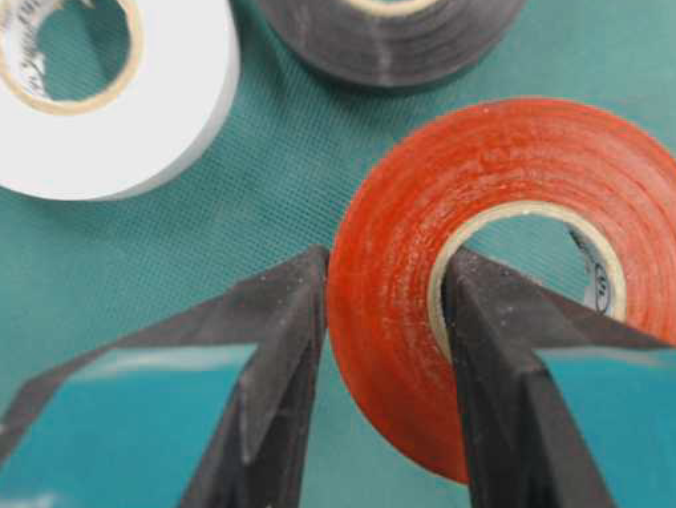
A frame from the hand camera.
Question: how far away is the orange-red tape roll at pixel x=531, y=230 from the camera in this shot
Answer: 21.8 centimeters

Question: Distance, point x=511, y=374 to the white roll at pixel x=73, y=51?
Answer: 16.7 centimeters

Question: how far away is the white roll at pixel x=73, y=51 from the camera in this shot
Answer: 21.8 centimeters

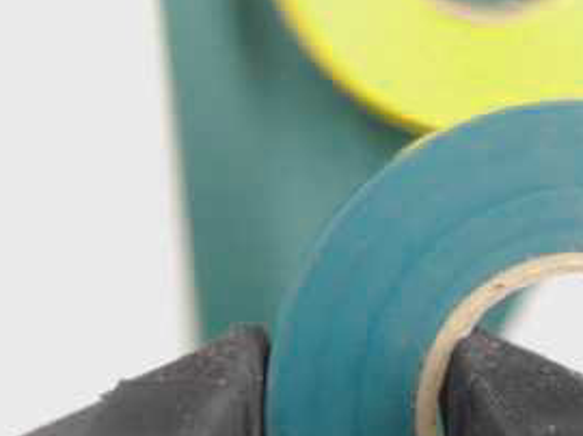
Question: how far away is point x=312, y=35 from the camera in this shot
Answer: 24.1 centimeters

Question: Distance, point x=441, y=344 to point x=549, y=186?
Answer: 1.9 centimeters

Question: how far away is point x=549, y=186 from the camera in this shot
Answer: 13.7 centimeters

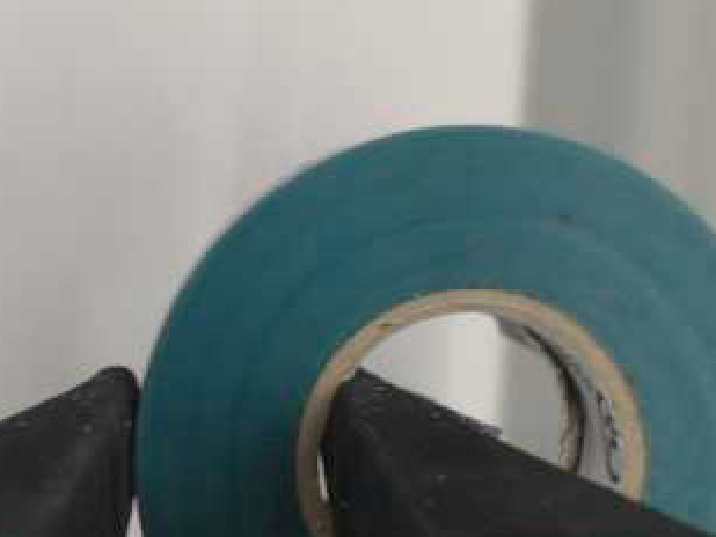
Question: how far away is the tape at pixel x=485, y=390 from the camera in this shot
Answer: 22.3 centimeters

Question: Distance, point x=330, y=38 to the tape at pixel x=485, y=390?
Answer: 5.8 centimeters

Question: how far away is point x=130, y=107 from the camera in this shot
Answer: 22.6 centimeters

